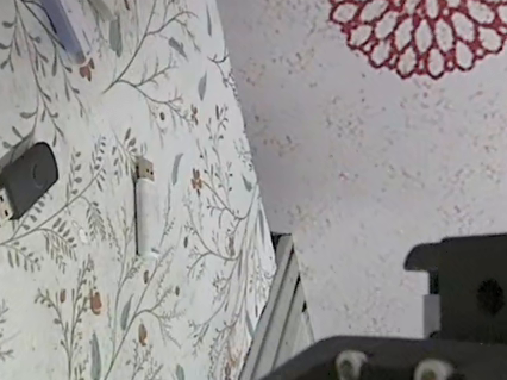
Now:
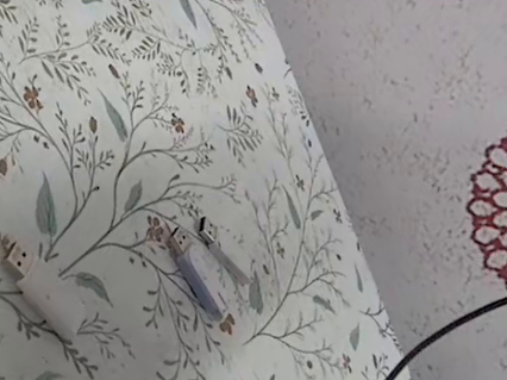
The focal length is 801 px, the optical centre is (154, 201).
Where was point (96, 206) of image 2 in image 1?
out of view
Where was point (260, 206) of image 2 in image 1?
out of view
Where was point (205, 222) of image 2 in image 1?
out of view
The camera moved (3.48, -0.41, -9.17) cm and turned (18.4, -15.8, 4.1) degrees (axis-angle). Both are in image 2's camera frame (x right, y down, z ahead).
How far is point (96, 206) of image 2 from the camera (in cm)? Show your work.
Match in image 1: out of view, so can't triangulate
Estimated depth: about 43.1 cm
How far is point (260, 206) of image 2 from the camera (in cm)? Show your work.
Match in image 1: out of view, so can't triangulate
Estimated depth: about 58.7 cm
